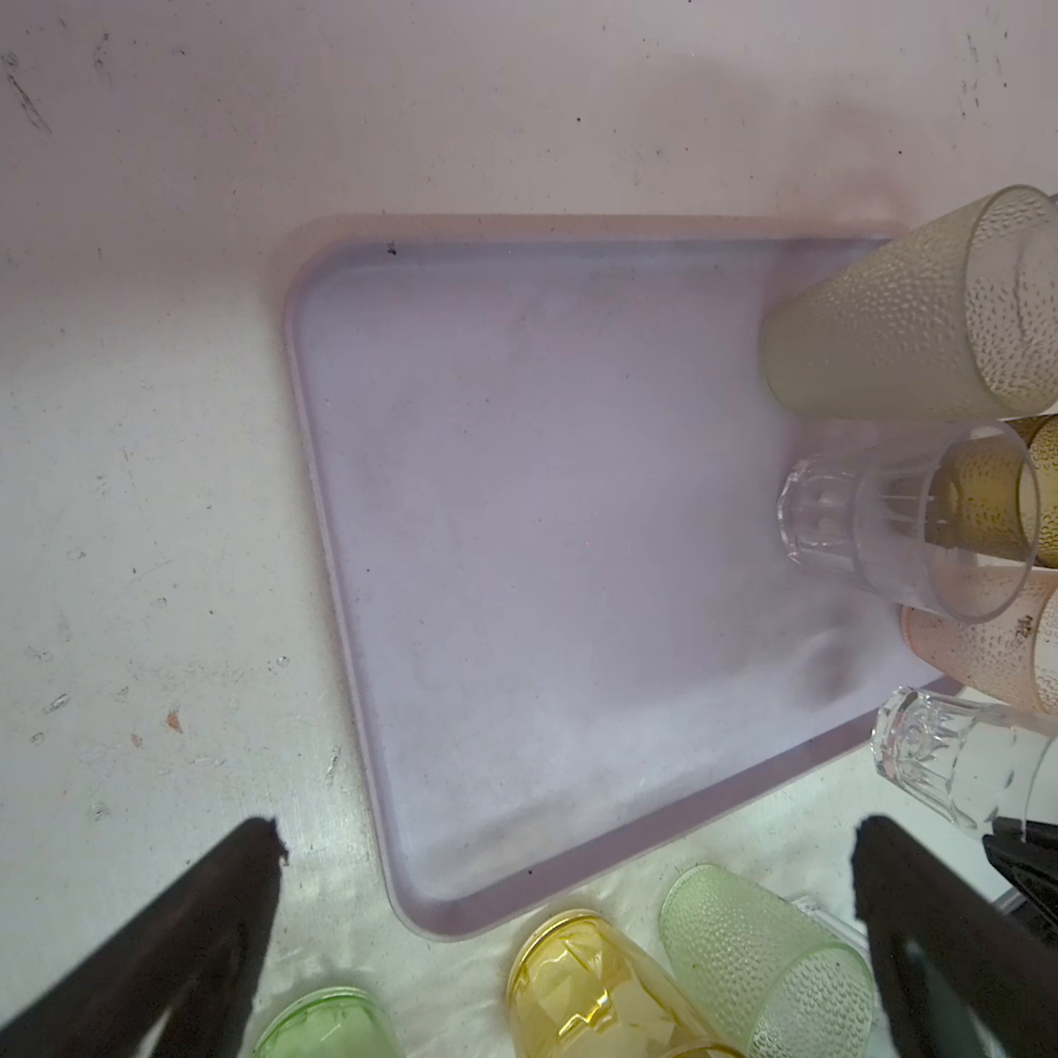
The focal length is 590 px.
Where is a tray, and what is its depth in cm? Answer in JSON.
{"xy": [604, 666], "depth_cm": 28.4}
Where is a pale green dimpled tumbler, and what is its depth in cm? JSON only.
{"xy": [763, 967], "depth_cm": 24.7}
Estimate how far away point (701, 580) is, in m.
0.305
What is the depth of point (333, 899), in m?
0.240
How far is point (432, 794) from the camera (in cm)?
25.2
